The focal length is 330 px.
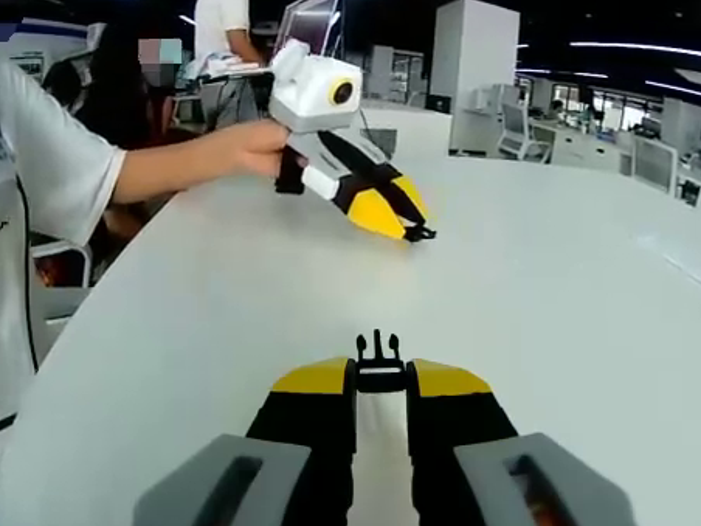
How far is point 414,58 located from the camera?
15.437 feet

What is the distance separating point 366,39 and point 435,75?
133.4 cm

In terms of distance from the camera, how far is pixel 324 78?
0.25m

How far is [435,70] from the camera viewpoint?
454.0cm

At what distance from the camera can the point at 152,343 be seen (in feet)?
0.54

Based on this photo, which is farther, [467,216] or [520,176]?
[520,176]

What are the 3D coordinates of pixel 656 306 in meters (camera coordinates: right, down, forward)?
(0.255, 0.049, 0.184)

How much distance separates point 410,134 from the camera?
6.716ft

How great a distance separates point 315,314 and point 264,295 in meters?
0.04

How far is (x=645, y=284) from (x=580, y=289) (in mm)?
89

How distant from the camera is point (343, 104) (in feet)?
0.93

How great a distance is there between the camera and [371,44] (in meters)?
4.63

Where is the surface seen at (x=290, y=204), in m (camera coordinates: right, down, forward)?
(-0.069, -0.066, 0.366)

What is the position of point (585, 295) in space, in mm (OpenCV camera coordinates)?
(183, 32, 210)

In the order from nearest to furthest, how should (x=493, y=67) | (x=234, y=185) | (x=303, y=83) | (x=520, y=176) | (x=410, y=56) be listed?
(x=303, y=83) → (x=234, y=185) → (x=520, y=176) → (x=493, y=67) → (x=410, y=56)

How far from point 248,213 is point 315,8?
2.387 feet

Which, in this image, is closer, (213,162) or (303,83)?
(303,83)

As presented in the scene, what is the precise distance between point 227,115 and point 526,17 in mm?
5462

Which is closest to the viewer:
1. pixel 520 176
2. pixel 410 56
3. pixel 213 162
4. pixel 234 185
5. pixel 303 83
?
pixel 303 83

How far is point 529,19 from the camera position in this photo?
12.009 ft

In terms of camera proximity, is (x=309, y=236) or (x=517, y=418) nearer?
(x=517, y=418)

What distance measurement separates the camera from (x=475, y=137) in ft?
14.03

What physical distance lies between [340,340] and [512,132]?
356.7 cm
